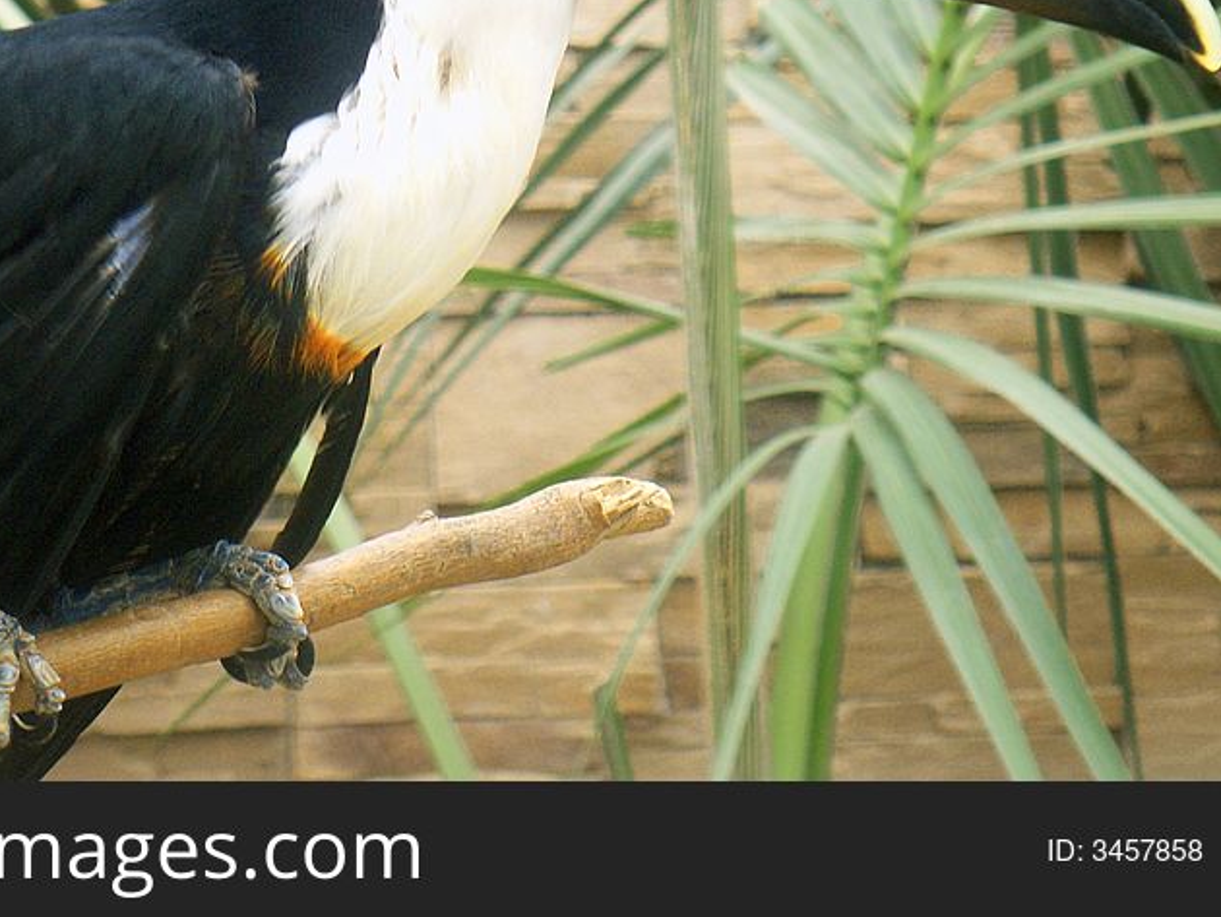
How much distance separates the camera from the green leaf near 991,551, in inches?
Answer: It's roughly 36.4 inches from the lens.
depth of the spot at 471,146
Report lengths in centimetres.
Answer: Somewhere near 82.8 centimetres.
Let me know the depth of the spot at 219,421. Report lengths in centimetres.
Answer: That's 84.4 centimetres.
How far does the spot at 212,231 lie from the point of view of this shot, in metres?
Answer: Estimated at 0.814 metres.
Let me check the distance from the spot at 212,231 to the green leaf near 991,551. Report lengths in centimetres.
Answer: About 27.1 centimetres apart.
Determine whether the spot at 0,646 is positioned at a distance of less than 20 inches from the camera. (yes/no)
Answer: no
